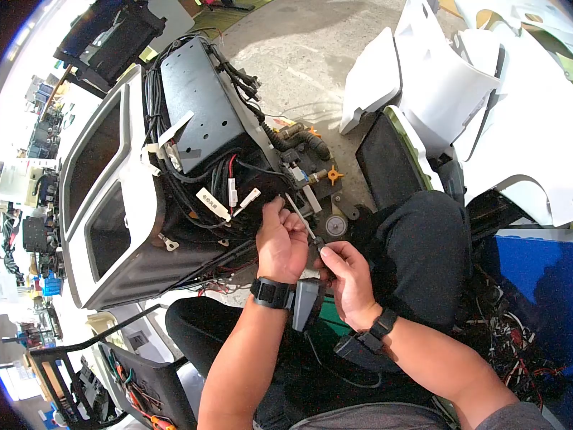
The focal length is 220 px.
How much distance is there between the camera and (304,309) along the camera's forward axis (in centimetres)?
25.2

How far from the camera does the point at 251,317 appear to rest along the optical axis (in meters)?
0.259

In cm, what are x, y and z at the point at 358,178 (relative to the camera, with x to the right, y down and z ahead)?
(26.0, -13.5, 76.8)

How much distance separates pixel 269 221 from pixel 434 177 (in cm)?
39.5

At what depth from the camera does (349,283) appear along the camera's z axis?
0.262 m

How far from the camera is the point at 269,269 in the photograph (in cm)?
28.2

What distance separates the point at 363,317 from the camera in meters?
0.254

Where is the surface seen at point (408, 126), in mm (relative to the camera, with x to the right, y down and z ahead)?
(284, -215, 441)

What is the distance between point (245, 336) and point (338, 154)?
71.9 centimetres

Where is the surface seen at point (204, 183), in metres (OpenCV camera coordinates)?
(-0.091, -0.035, 0.230)

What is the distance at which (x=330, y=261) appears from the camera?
285mm

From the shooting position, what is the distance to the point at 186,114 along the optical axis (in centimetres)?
23.0

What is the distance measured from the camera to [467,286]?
16.48 inches

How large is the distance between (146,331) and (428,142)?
4.878 ft

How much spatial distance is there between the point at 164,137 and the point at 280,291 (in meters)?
0.237

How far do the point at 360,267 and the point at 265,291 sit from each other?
131mm

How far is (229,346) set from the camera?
0.252 m
